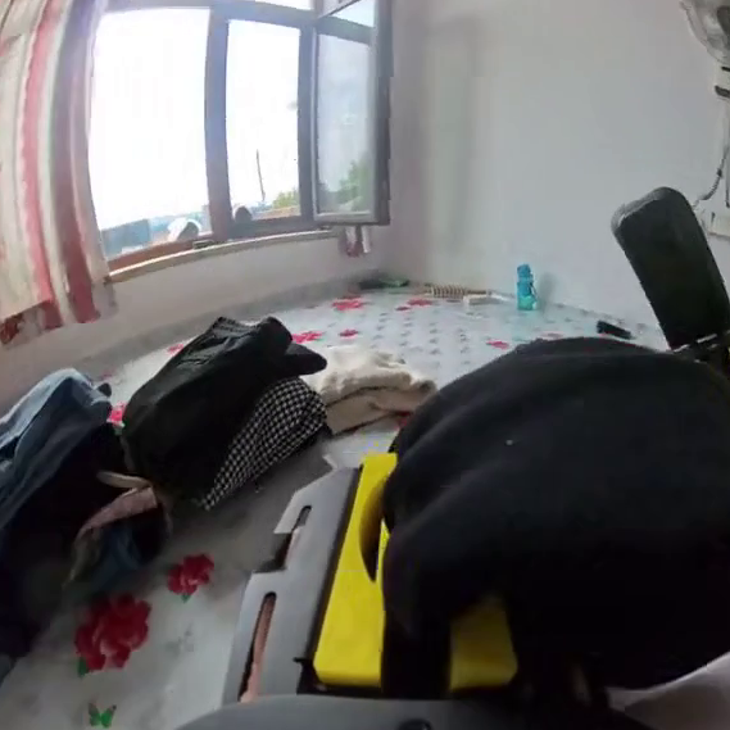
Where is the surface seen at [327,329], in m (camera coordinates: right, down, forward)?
(-0.182, -0.178, 1.781)

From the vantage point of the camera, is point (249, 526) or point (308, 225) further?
point (308, 225)

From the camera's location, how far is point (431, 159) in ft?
7.37

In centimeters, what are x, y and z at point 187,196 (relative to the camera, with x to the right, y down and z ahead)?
(-110.5, -108.0, 206.1)

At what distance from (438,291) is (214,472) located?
6.383 ft

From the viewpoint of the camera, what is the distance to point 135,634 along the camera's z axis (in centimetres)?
42.6

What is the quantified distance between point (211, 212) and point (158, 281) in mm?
625

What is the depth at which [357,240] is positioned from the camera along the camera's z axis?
244.7 centimetres

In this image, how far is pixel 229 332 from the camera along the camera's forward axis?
781 mm

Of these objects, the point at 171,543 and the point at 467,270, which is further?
the point at 467,270

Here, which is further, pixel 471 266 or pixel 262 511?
pixel 471 266

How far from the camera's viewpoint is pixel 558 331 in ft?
5.33

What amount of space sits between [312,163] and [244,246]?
87.7cm

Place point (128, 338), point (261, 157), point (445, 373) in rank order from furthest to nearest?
point (261, 157) > point (128, 338) > point (445, 373)

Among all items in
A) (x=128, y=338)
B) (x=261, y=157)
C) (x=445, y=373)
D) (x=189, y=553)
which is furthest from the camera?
(x=261, y=157)

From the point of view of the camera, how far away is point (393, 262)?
272.7cm

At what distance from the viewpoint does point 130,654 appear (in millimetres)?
390

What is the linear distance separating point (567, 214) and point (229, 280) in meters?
1.93

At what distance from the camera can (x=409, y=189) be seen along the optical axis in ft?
7.95

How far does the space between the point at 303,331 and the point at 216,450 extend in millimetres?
1149

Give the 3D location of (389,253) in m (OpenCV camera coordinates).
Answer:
(0.164, -0.849, 2.719)

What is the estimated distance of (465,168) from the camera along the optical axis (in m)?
2.12

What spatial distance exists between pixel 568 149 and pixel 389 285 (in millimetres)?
1459
